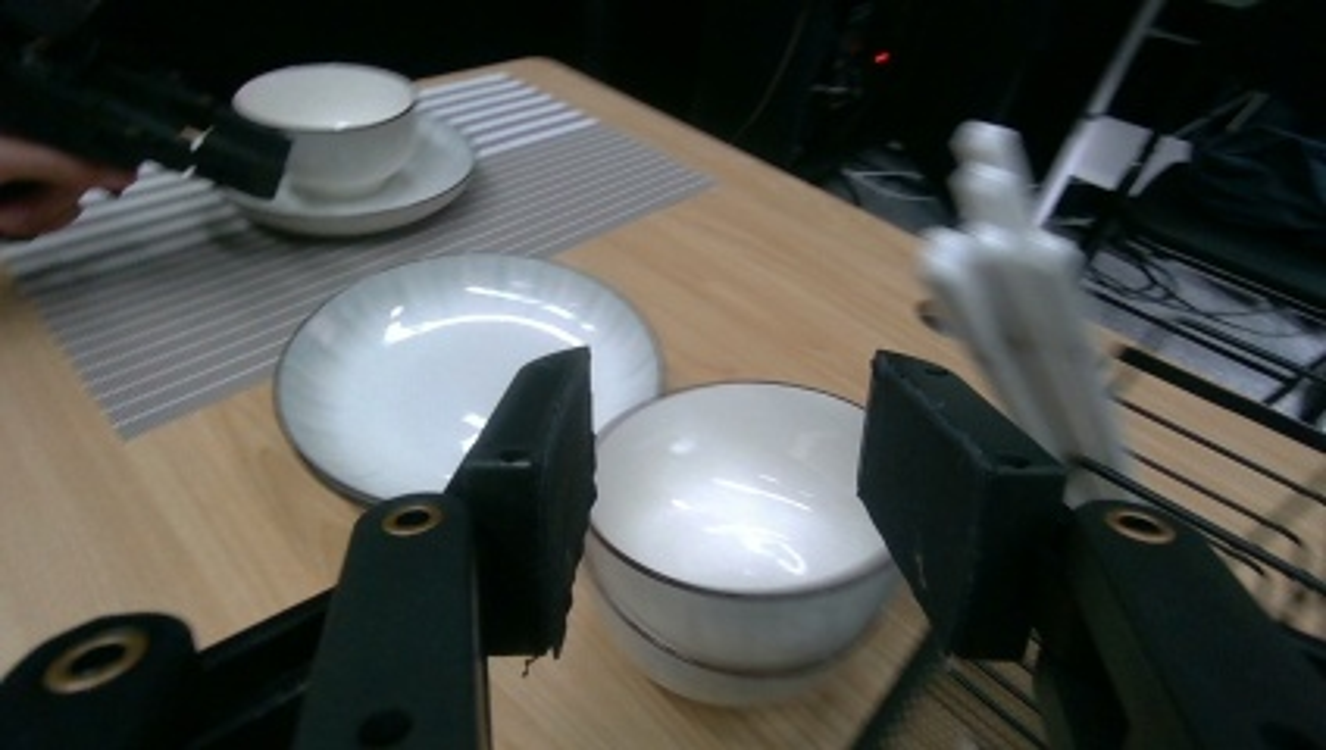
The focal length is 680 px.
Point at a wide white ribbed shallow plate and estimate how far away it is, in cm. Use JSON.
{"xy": [398, 367], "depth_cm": 35.6}
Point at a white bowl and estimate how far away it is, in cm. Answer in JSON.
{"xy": [739, 560], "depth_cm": 24.7}
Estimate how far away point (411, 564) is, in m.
0.061
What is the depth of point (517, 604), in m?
0.075
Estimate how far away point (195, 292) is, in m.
0.404
